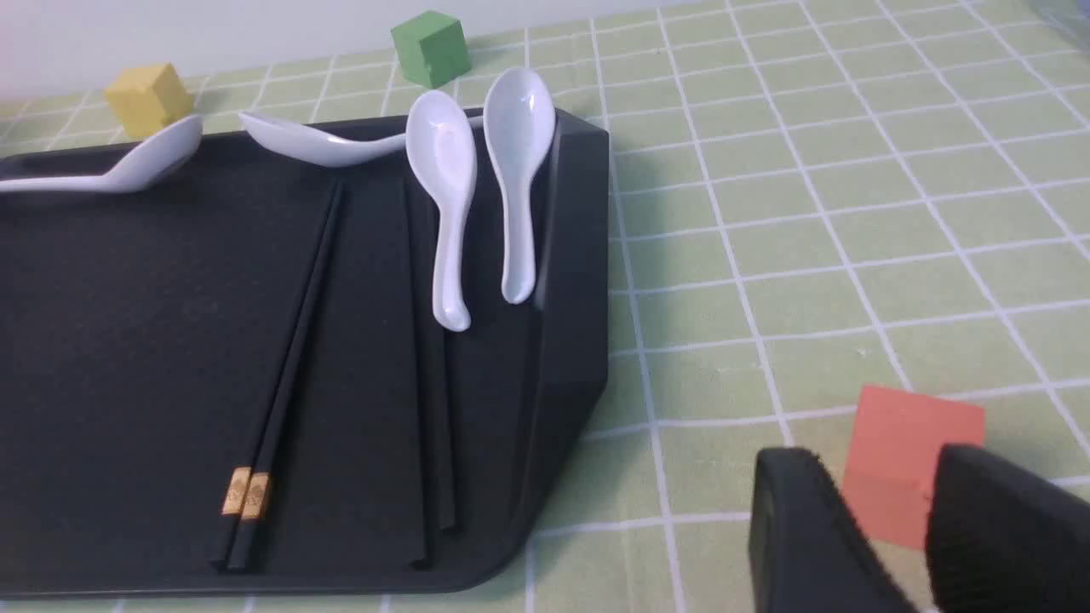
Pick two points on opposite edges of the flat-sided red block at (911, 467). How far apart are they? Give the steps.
Physical span ≈ 4.8 cm
Endpoints: (896, 545), (925, 395)
Span in pixels = sqrt((925 - 896)^2 + (545 - 395)^2) = 153 px
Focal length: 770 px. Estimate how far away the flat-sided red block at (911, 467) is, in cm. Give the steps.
Distance = focal length * physical span / span in pixels = 770 * 4.8 / 153 = 24.2 cm
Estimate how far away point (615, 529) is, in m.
0.265
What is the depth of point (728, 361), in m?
0.311
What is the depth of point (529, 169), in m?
0.408
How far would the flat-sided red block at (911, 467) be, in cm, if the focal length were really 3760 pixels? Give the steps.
Distance = focal length * physical span / span in pixels = 3760 * 4.8 / 153 = 118.0 cm
